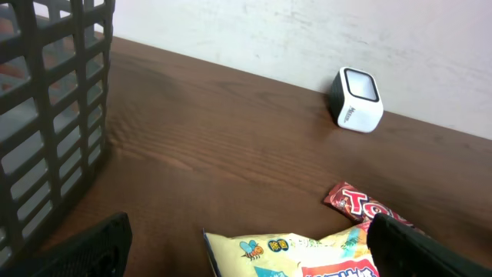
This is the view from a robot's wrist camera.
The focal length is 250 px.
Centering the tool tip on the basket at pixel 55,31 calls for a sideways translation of 9.7 centimeters left.
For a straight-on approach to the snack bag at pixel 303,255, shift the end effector 4.9 centimeters right and 11.3 centimeters down.
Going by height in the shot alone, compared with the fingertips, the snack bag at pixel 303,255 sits lower.
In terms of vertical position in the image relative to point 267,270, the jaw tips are further up.
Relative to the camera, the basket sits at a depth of 12.6 centimeters.
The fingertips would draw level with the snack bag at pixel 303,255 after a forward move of 7.9 centimeters.
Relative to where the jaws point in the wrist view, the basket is 6.6 centimeters up.
